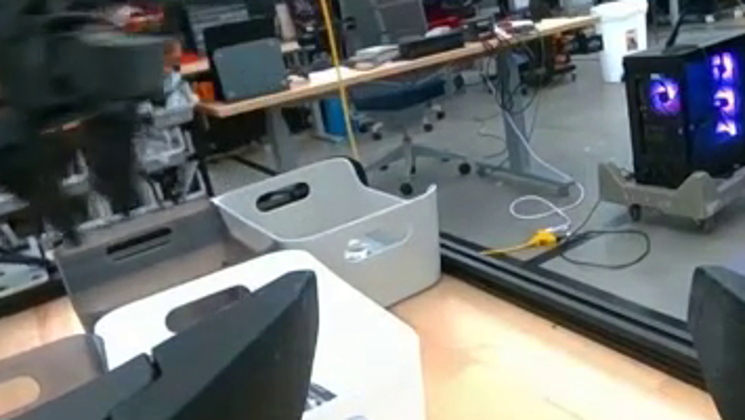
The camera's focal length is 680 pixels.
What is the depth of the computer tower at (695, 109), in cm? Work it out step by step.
Actual size ≈ 45.9 cm
Opposite edges: (688, 47), (702, 170)
Size in the image = √((702 − 688)² + (170 − 47)²) = 124 px
Distance from the camera = focal length × actual size / size in the image = 680 × 45.9 / 124 = 251.7 cm
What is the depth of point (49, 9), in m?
0.410
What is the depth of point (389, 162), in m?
3.567
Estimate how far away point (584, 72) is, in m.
4.687
